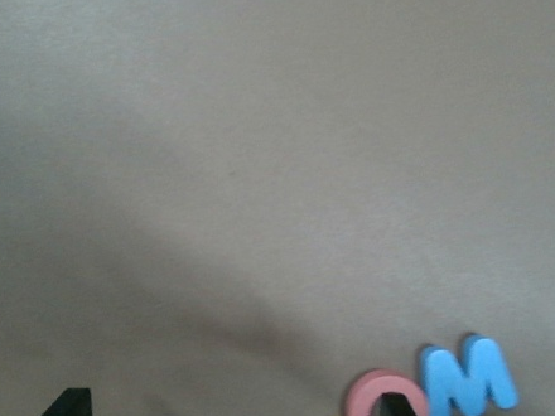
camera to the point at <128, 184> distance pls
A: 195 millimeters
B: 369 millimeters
A: 195 millimeters
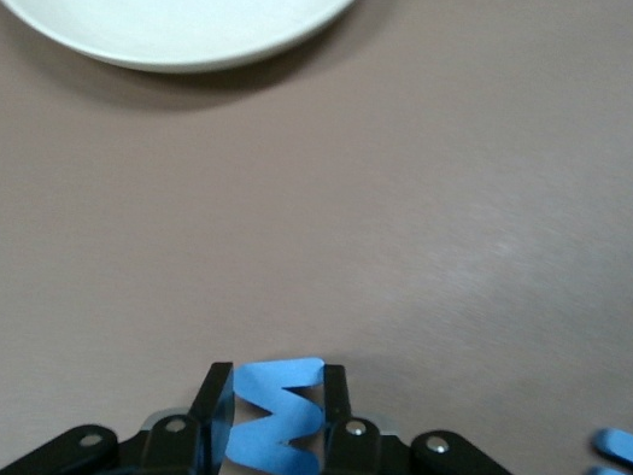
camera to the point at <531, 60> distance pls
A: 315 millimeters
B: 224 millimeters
B: 224 millimeters
